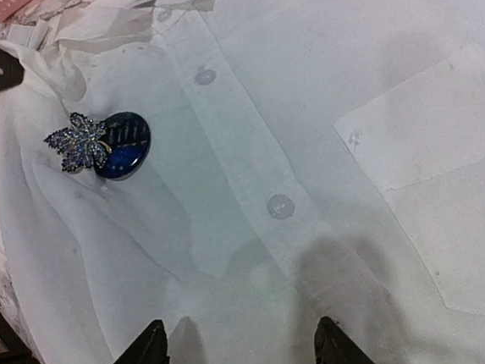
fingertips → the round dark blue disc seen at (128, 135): 5 inches.
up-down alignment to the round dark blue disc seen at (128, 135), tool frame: 2 inches up.
